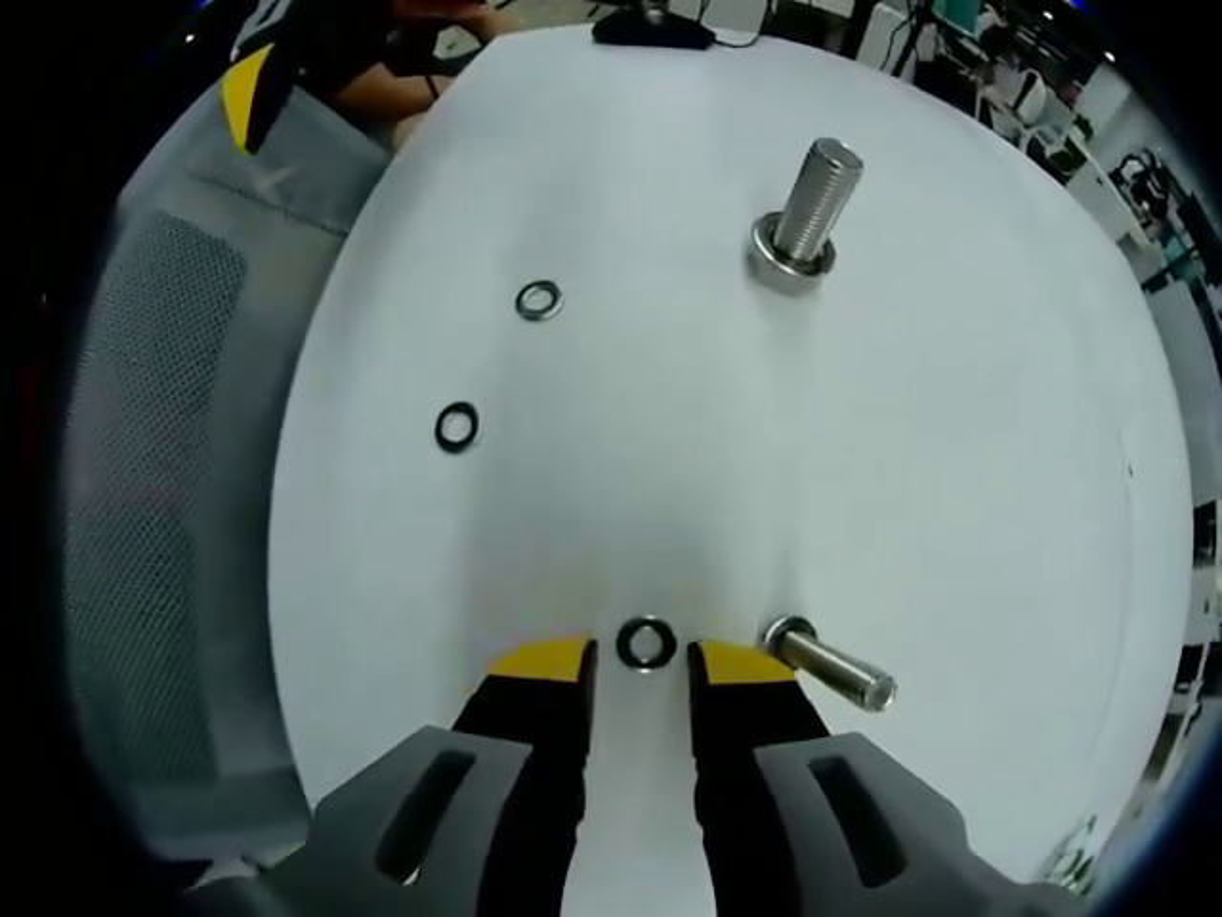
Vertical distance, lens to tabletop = 13 centimetres
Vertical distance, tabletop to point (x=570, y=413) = 0 centimetres
